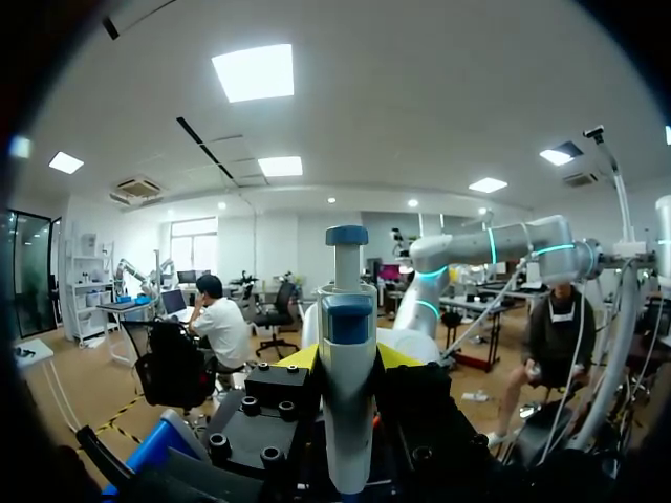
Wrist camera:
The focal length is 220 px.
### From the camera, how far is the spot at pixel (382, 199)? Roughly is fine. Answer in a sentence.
The camera is separated from the spot at pixel (382, 199) by 4.6 meters.

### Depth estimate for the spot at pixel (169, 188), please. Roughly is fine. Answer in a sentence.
Along the camera's viewing axis, the spot at pixel (169, 188) is 2.9 meters out.

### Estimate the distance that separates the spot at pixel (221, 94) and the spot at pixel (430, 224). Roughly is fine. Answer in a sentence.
The direct distance between the spot at pixel (221, 94) and the spot at pixel (430, 224) works out to 5.7 meters.

